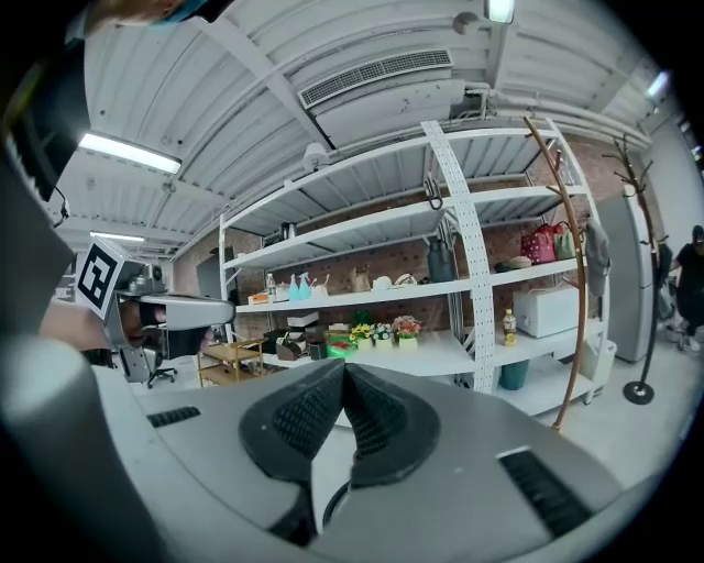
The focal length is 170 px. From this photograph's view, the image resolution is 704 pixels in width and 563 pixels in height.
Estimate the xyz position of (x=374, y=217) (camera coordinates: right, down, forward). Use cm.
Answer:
(14.4, -34.6, 86.0)

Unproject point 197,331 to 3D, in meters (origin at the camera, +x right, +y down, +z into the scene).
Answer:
(-0.192, 0.064, 0.167)

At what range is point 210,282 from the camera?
1.94m

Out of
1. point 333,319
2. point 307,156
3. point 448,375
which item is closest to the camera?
point 307,156

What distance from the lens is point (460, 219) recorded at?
70.7 centimetres

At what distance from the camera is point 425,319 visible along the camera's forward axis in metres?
1.38

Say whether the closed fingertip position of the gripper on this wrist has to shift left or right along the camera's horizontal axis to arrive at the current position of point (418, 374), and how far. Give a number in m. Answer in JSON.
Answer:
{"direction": "right", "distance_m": 0.384}

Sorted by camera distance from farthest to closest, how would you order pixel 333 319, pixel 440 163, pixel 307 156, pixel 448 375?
pixel 333 319, pixel 448 375, pixel 307 156, pixel 440 163

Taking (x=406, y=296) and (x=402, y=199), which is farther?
(x=402, y=199)

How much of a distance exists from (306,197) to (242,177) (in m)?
1.71

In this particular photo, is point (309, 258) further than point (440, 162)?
Yes

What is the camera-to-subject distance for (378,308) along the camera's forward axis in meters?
1.52

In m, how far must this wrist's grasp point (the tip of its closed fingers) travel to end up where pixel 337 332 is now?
1.36

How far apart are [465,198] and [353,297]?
0.79 meters

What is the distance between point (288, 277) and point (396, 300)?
1.23 m

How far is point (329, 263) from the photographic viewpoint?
5.568 ft

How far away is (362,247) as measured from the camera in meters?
1.49

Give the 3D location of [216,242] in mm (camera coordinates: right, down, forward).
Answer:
(-2447, -726, 2607)

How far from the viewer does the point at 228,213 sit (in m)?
2.35

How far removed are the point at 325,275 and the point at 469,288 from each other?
4.311 ft

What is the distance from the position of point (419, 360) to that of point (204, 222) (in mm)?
4534

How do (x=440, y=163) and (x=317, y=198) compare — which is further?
(x=317, y=198)

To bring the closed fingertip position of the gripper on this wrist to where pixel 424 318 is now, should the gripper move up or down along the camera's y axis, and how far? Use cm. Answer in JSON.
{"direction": "down", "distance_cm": 27.4}

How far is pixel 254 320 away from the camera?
213.6 cm

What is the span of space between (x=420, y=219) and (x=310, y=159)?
3.018 feet

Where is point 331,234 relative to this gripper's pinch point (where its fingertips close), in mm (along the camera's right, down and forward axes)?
(-88, -328, 858)

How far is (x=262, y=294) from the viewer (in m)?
1.42
